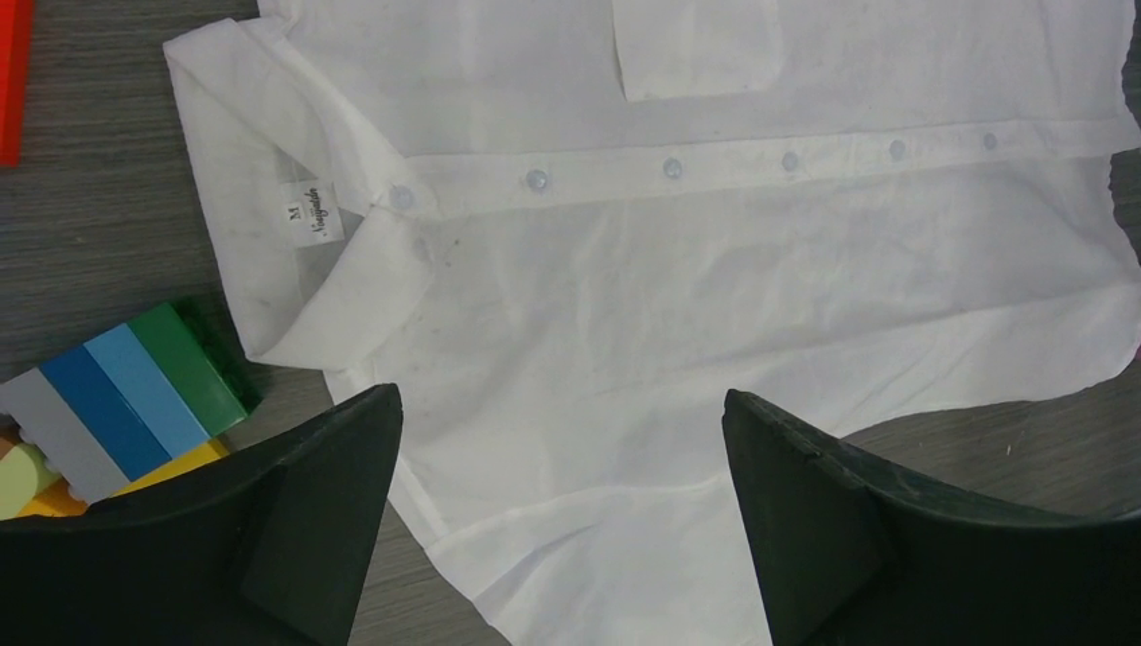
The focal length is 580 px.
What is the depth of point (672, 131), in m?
0.349
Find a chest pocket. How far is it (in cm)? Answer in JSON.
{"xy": [698, 46], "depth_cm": 34.7}
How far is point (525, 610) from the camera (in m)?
0.365
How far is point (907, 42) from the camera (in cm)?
39.9
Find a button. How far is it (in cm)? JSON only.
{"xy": [536, 178], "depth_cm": 32.4}
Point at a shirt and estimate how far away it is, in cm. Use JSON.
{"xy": [588, 211], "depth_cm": 33.9}
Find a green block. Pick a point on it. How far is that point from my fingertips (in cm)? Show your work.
Where the fingertips would meet: at (558, 396), depth: about 14.9 cm
Green block: at (199, 366), depth: about 26.7 cm
Ahead = object depth - fingertip depth = 26.7 - 14.9 = 11.8 cm
Right of the fingertips: about -16.9 cm
Down from the fingertips: about 0.1 cm
Straight-line distance = sqrt(ahead^2 + right^2 + down^2) = sqrt(11.8^2 + (-16.9)^2 + 0.1^2) = 20.6 cm
